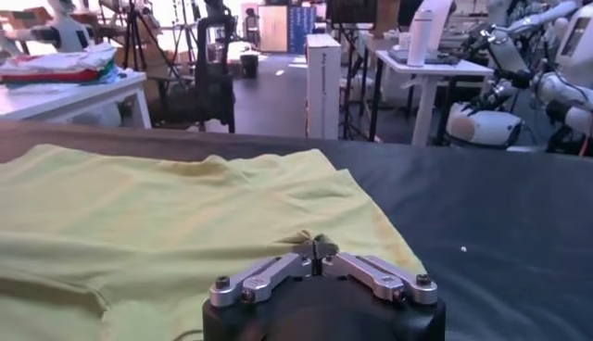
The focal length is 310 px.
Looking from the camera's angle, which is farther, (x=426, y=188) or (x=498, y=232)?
(x=426, y=188)

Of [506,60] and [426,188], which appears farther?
[506,60]

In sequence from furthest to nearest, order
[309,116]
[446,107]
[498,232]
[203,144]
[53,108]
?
[446,107], [309,116], [53,108], [203,144], [498,232]

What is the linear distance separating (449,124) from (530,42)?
800 mm

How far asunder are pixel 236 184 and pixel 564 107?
1.830m

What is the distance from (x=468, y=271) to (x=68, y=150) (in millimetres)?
593

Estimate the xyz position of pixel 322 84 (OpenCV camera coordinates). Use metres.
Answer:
(0.092, -0.333, 1.120)

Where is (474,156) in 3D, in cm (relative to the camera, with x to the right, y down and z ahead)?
(29.0, -3.2, 49.6)

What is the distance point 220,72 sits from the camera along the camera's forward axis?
1970 millimetres

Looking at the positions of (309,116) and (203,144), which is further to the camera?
(309,116)

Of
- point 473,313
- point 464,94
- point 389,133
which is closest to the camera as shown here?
point 473,313

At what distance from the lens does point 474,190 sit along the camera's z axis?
15.93 inches

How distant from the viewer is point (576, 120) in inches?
55.84

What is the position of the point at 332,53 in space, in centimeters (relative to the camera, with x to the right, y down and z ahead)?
(12.1, -43.0, 107.0)

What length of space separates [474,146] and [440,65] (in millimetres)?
1515

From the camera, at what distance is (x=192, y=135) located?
56.8 centimetres

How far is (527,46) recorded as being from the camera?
2.305m

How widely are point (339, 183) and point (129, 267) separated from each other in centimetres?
25.7

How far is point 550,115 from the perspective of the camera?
62.65 inches

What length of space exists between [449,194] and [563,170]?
8.32 inches

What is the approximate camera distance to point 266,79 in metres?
4.689

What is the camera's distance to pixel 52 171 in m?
0.438

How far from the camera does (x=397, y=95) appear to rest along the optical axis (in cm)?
343.7
